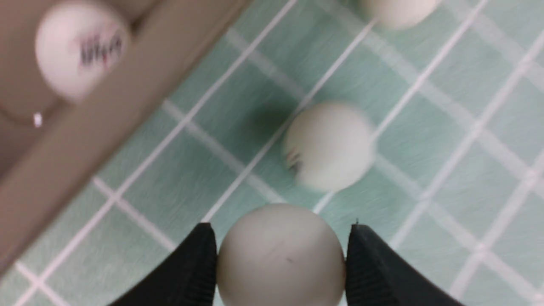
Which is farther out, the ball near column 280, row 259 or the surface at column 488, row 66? the surface at column 488, row 66
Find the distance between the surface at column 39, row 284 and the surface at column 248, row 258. ~4.7 inches
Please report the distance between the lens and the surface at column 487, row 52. ~8.4 inches
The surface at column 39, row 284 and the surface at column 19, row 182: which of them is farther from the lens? the surface at column 39, row 284
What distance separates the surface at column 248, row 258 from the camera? ~4.1 inches
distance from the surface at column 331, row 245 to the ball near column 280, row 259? ~0.6 inches
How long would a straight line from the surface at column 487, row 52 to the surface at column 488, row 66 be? ~0.3 inches
